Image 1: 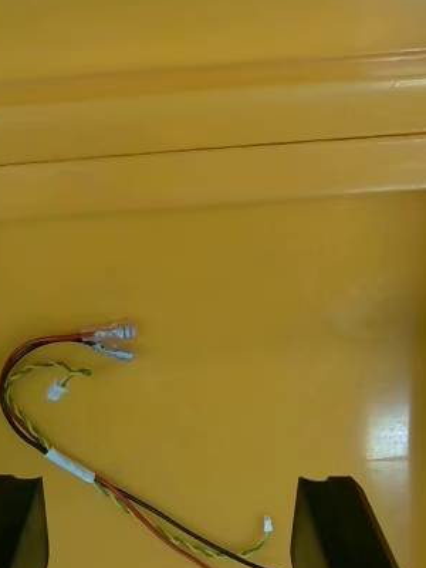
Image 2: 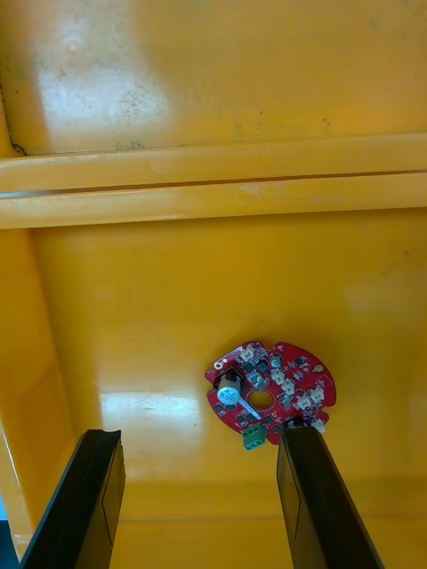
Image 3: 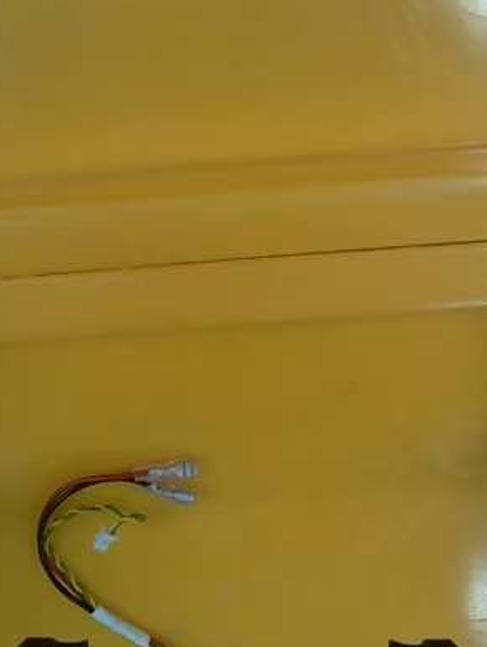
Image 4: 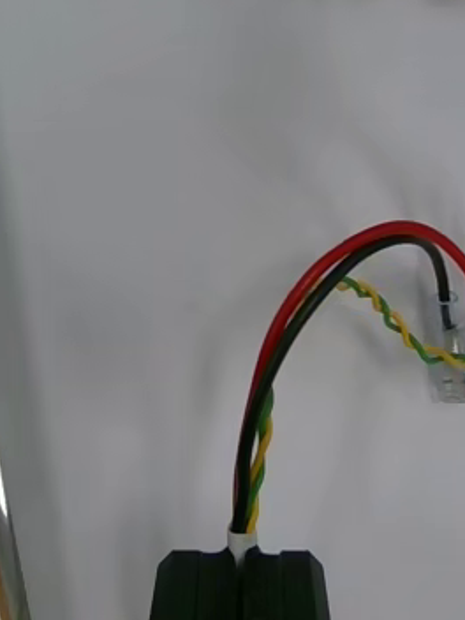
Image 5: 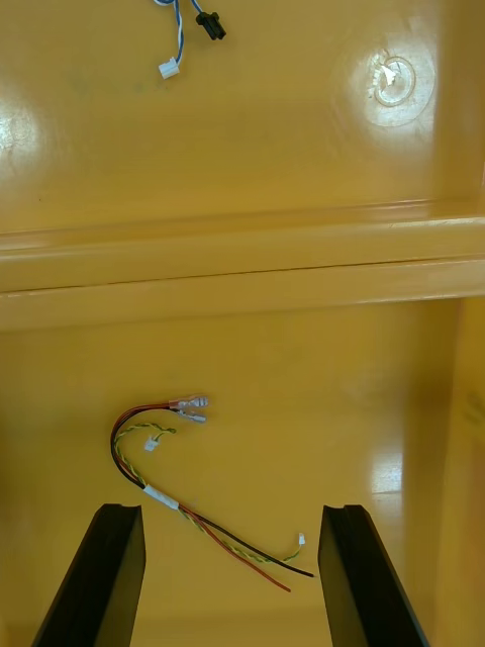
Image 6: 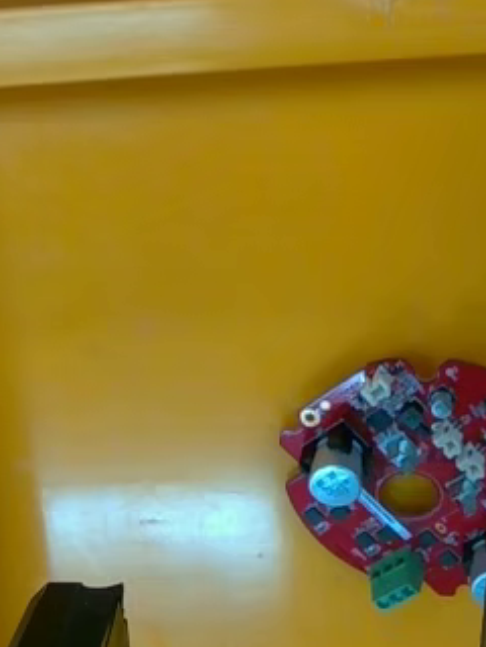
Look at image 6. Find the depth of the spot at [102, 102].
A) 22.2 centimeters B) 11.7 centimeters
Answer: A) 22.2 centimeters
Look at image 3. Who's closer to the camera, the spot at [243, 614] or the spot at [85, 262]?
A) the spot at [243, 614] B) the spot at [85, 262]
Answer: B) the spot at [85, 262]
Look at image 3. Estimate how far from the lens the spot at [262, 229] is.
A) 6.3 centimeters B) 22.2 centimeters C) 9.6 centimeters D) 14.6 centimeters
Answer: D) 14.6 centimeters
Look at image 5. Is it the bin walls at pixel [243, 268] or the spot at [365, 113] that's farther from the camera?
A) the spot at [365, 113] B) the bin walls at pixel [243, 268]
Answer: A) the spot at [365, 113]
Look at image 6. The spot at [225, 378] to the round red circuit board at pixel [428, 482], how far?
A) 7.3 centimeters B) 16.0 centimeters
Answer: A) 7.3 centimeters
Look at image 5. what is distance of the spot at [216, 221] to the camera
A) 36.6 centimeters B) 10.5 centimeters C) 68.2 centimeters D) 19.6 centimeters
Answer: D) 19.6 centimeters
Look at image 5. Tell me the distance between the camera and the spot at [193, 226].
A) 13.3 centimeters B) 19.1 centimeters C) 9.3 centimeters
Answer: B) 19.1 centimeters
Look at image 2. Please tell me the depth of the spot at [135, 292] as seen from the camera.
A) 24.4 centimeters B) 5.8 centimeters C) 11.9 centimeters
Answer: A) 24.4 centimeters
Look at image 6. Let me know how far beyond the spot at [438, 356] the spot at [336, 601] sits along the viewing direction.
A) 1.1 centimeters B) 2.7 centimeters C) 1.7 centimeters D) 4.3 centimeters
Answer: D) 4.3 centimeters
